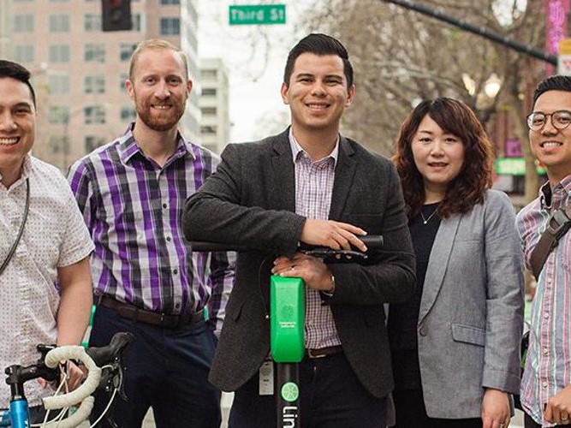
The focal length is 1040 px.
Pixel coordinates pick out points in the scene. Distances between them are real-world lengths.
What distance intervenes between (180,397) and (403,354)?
1.12m

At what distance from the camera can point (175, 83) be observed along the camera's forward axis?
478 cm

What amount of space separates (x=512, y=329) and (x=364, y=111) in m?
28.3

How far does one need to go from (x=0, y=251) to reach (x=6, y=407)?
0.54 metres

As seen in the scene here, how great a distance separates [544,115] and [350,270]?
100cm

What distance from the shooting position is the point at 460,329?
410 cm

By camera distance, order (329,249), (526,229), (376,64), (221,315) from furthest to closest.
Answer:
(376,64), (221,315), (526,229), (329,249)

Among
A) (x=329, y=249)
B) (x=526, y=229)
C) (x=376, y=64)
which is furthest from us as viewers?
(x=376, y=64)

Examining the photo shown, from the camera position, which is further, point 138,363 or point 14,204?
point 138,363

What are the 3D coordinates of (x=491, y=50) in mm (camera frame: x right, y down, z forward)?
(5222, -4150, 26234)

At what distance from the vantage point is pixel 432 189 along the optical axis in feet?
14.4

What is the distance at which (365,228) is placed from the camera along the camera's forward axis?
12.3ft

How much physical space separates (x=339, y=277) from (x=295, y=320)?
0.29 m

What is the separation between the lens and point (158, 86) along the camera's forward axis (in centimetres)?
473

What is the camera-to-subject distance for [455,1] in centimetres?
2194

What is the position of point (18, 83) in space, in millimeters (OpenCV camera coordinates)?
(-944, -461, 3662)

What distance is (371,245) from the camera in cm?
350

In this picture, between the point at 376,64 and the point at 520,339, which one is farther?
the point at 376,64

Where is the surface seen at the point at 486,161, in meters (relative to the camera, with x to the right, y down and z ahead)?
(0.84, -0.22, 4.33)

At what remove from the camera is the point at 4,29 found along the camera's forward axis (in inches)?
582

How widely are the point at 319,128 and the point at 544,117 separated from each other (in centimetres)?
87

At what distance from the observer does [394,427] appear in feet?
14.1

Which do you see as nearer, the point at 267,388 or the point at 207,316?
the point at 267,388
